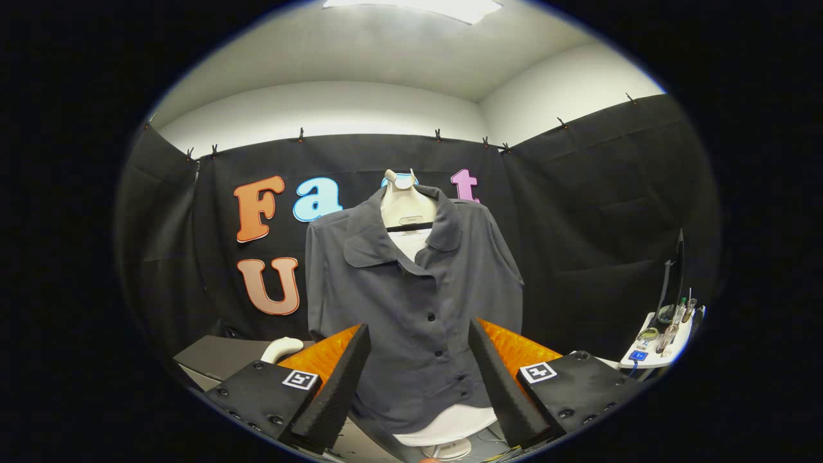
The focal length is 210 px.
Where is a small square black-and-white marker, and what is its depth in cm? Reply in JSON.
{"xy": [538, 372], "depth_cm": 6.5}
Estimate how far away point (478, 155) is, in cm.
134.9
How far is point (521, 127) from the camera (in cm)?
148.5
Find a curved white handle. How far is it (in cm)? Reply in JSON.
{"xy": [284, 346], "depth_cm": 42.3}
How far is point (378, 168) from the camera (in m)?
1.092
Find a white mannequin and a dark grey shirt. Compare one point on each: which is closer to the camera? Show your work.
White mannequin: at (407, 206), depth ≈ 42.5 cm
Dark grey shirt: at (418, 298), depth ≈ 35.8 cm
Depths: 35.8 < 42.5
Closer: dark grey shirt
